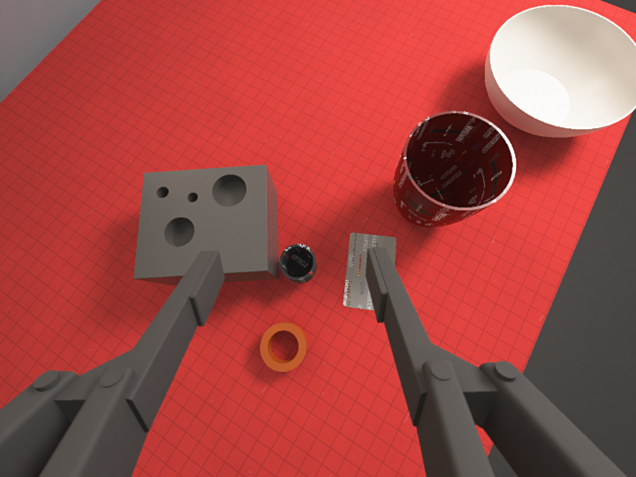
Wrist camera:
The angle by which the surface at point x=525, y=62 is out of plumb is 51°.
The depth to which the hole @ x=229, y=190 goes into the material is 1.6 centimetres.
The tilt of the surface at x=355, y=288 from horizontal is 0°.
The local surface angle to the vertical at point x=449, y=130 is 2°.
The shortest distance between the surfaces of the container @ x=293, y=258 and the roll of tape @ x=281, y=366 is 4.4 centimetres.
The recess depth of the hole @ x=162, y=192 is 1.5 centimetres.
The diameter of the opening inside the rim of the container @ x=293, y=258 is 3.3 centimetres.
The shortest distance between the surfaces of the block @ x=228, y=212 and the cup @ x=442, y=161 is 12.8 centimetres.
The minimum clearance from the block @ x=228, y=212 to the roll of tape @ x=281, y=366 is 4.8 centimetres.
